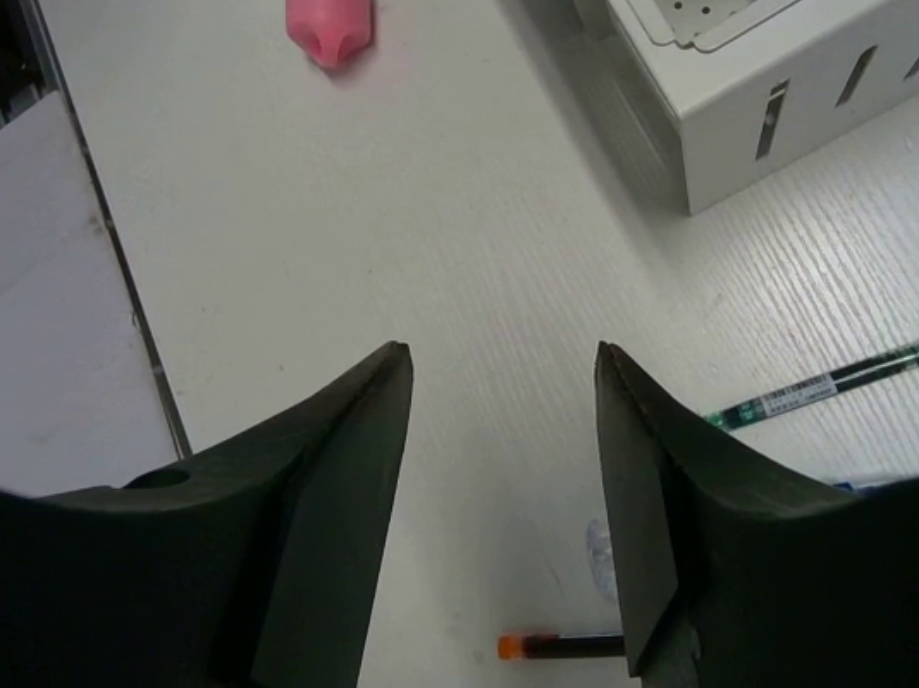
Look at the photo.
### Along the approach vector, what's the offset from the TCP to the green pen near (857, 374)?
That'd be 0.066 m.

### How far is the white organizer near (840, 86) in front of your fingers, counting only the gripper's forward direction?
0.113 m.

### Give the horizontal offset in the image from the fingertips to the white organizer near (840, 86).
From here, 0.109 m to the right.

### Where does the green pen near (857, 374) sit laterally compared with the fingertips?
Looks like 0.141 m to the right.

